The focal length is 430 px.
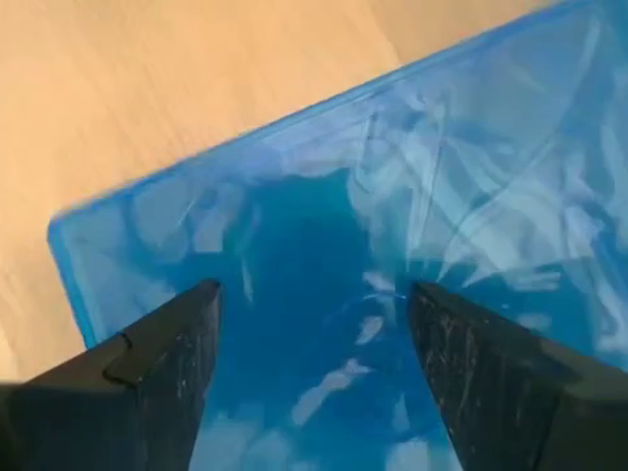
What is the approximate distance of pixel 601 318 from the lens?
115mm

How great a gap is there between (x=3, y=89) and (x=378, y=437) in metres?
0.149

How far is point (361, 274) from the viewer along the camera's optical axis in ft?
0.377

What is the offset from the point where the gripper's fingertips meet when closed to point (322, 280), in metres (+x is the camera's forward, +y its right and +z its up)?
(0.005, 0.000, 0.007)

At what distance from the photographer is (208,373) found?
0.092 m

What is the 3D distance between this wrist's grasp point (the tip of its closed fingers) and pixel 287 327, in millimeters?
12

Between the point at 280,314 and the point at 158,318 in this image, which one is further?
the point at 280,314

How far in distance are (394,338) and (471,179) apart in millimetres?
47

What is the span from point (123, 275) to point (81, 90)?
56 millimetres

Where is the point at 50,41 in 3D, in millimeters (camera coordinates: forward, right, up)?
(121, -79, 58)

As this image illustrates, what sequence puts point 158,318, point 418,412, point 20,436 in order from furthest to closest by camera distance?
1. point 418,412
2. point 158,318
3. point 20,436

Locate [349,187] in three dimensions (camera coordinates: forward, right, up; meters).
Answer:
(0.116, 0.009, 0.013)

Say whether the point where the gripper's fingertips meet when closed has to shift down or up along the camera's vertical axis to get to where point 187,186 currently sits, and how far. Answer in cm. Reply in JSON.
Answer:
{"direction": "up", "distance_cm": 3.3}

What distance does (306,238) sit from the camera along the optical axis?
11.5cm

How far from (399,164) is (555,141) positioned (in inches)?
1.62

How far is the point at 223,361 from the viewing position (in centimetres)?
11.5

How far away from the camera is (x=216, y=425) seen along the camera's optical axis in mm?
115

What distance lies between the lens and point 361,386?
0.114m

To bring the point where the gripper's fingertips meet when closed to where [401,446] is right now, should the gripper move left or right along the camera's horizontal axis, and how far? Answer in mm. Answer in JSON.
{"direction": "right", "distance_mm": 21}

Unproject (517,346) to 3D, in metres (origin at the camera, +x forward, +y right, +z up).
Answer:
(0.073, 0.034, -0.018)

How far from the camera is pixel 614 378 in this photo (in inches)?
2.51

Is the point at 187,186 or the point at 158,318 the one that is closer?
the point at 158,318

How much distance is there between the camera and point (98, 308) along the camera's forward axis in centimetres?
11.6

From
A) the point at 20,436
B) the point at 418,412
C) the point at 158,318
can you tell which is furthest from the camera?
the point at 418,412

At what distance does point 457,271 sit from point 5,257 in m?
0.130

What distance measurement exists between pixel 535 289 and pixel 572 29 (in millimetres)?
69
